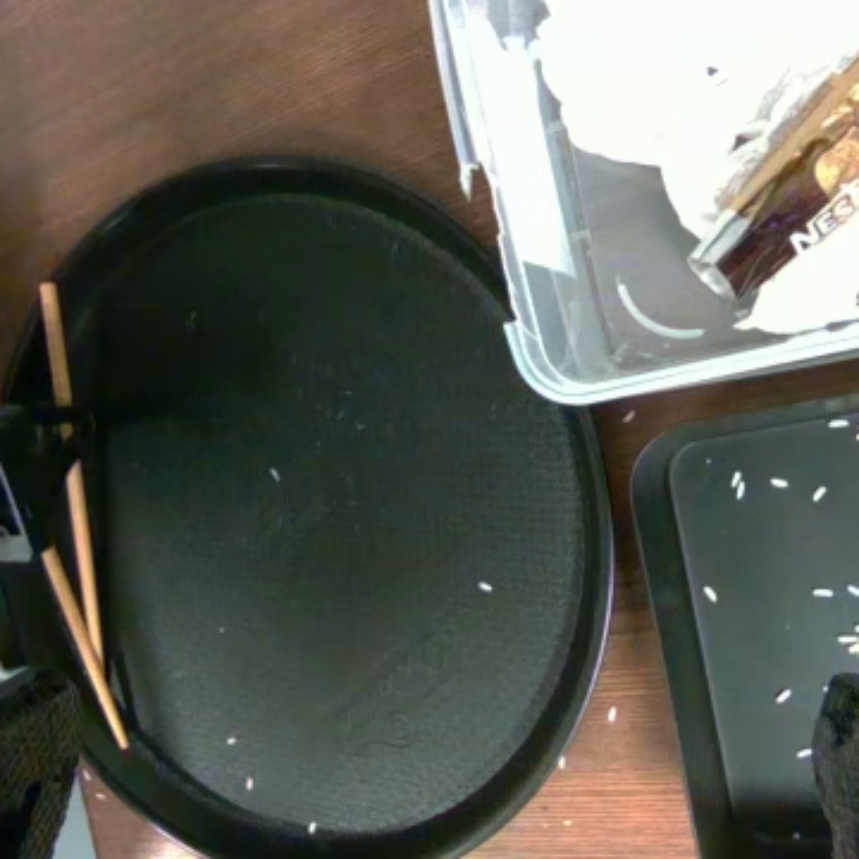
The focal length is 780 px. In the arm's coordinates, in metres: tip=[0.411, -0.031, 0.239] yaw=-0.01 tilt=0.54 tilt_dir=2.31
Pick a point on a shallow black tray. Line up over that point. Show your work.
Shallow black tray: at (764, 547)
Where the gripper would land: (667, 494)
Offset right in the picture ≈ 0.037 m
Offset up in the picture ≈ -0.019 m
Picture right, in the arm's axes = (cos(yaw), sin(yaw)) = (cos(-0.01), sin(-0.01)) = (1.000, -0.010)
Picture up, in the arm's axes = (-sin(yaw), cos(yaw)) = (0.010, 1.000)
Move = offset right × picture right + offset up × picture up = 0.037 × (1.000, -0.010) + (-0.019) × (0.010, 1.000) = (0.037, -0.019) m
Goal = tip + move = (0.411, -0.031) + (0.037, -0.019) = (0.448, -0.050) m
Length of the move = √(0.037² + (-0.019)²) = 0.042 m
Already lined up (within 0.02 m)? 0.042 ≥ 0.02, so no
